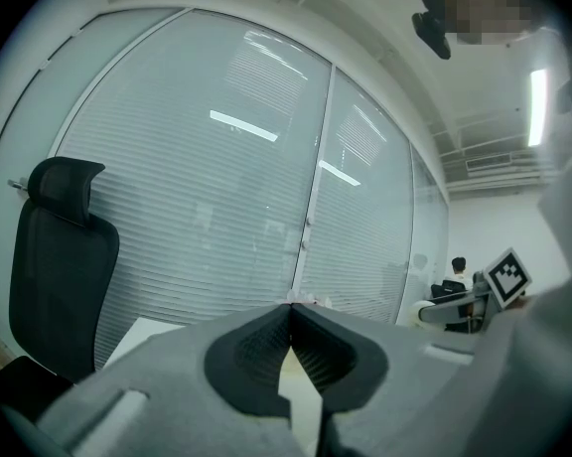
more distant of the surface at (x=431, y=267) / the surface at (x=336, y=285) = The surface at (x=431, y=267)
the surface at (x=320, y=287) z distance from camera = 62.2 centimeters
the surface at (x=380, y=282) z distance from camera = 83.2 centimeters
camera depth of the surface at (x=333, y=274) = 65.4 centimeters
Distance (the surface at (x=175, y=223), the surface at (x=431, y=267)) = 245.0 centimeters
the surface at (x=211, y=303) distance from viewpoint = 44.3 centimeters
